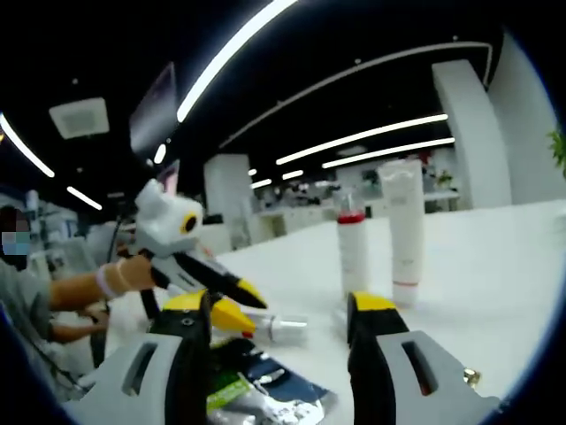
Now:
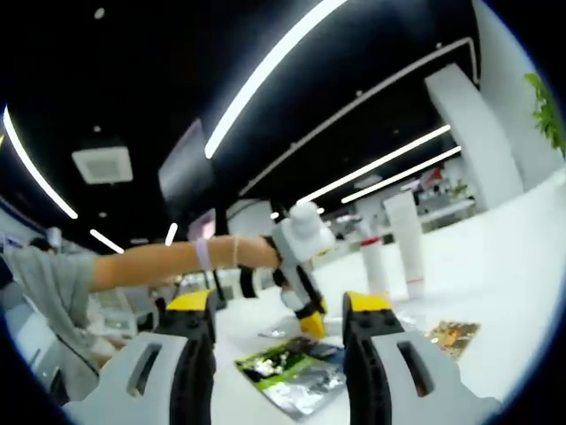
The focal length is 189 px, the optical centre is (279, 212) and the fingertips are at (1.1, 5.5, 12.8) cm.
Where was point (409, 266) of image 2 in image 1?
[403, 261]
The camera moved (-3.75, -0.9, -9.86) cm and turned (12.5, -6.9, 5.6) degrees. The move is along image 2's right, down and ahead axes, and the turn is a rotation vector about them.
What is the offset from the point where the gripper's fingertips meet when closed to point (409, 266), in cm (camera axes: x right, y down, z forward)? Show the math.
Same point in image 1: (403, 261)
Lens distortion: too large to triangulate
Depth ~ 25.6 cm
Right of the camera ~ 22.2 cm
Down from the camera ~ 9.3 cm
Offset = (right, down, depth) - fingertips = (22.2, 9.3, 25.6) - (1.1, 5.5, 12.8) = (21.1, 3.8, 12.8) cm
Is that point where the fingertips would close? no
